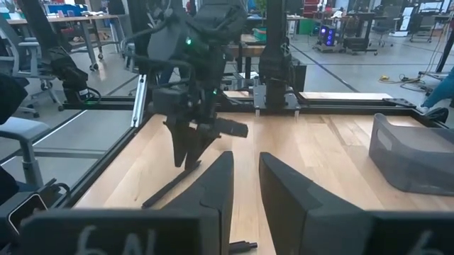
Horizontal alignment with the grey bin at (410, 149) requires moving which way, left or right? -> right
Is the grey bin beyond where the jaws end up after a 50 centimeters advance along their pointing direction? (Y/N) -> N
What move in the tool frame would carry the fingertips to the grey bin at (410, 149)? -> right 26.1 centimeters, down 9.6 centimeters and forward 20.9 centimeters
